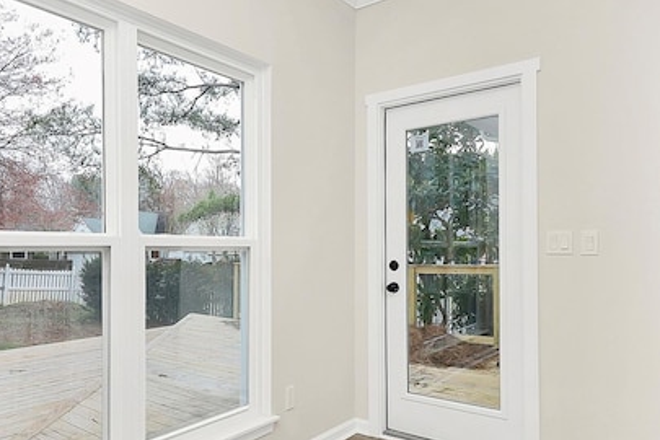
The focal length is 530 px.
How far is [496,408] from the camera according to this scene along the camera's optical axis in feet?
9.53

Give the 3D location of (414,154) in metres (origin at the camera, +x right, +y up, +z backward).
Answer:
(0.48, 0.37, -3.24)

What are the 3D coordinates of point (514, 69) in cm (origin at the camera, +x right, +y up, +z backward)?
(90, 74, -287)

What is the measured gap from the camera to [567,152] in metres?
2.72

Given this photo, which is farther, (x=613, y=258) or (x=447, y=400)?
(x=447, y=400)

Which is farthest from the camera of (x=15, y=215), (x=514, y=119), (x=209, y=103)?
(x=514, y=119)

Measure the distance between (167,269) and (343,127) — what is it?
1493mm

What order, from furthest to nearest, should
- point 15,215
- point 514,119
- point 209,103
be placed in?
point 514,119 > point 209,103 > point 15,215

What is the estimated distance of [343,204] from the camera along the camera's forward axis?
3217 mm

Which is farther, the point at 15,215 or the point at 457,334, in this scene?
the point at 457,334

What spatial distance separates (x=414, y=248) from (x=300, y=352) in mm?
927

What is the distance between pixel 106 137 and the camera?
198 cm

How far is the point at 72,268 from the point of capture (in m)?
1.84

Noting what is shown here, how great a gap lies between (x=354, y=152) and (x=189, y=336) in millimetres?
1593

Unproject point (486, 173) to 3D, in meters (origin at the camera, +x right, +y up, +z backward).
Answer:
(0.82, 0.24, -3.01)

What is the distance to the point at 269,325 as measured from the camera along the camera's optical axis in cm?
261

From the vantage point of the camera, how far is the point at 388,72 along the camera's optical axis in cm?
327

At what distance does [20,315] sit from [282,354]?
53.0 inches

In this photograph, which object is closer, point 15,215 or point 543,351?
point 15,215

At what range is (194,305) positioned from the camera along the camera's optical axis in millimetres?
2321

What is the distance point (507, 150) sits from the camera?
2935mm

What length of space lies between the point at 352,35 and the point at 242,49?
1.08 meters

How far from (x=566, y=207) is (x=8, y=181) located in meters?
2.41
